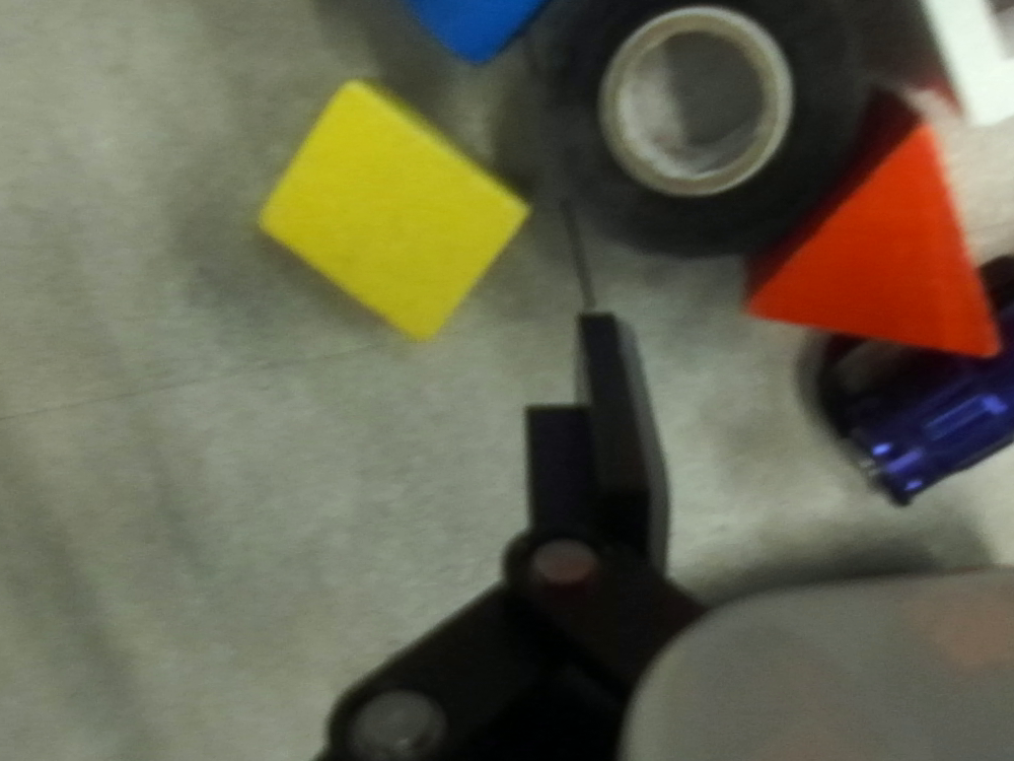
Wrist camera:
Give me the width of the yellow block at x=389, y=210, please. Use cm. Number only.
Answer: 3.9
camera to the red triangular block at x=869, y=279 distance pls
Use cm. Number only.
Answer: 18.2
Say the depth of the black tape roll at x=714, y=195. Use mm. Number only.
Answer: 190
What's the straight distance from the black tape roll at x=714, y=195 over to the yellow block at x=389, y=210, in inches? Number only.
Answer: 2.3
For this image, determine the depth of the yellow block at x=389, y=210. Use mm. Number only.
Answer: 198
